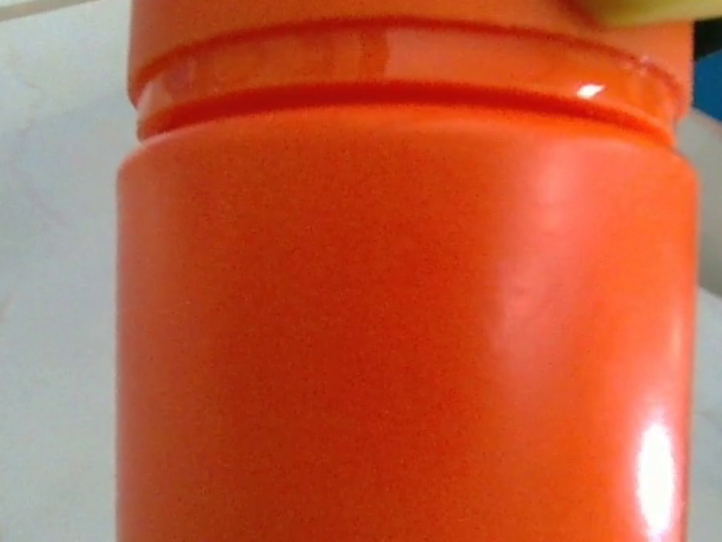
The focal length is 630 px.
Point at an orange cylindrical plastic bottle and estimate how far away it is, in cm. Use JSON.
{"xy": [407, 198], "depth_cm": 4.7}
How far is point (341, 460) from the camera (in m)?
0.049
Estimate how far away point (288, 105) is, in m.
0.051
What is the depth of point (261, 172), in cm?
4.9
